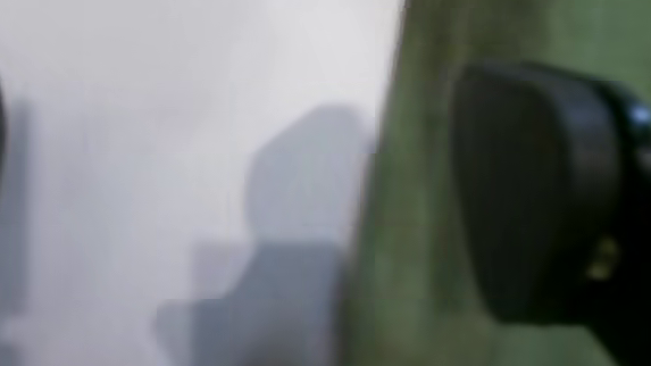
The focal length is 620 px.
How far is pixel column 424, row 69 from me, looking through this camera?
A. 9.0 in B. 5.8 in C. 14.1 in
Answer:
B
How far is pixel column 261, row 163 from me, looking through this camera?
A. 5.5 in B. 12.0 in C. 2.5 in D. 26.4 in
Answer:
A
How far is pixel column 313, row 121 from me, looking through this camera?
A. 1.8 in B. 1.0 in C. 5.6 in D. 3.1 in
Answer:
C
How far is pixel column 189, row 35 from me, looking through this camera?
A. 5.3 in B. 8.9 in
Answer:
A
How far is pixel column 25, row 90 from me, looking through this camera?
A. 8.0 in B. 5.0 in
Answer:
B
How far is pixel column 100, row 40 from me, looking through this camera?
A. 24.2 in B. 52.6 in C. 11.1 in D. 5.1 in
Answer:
D
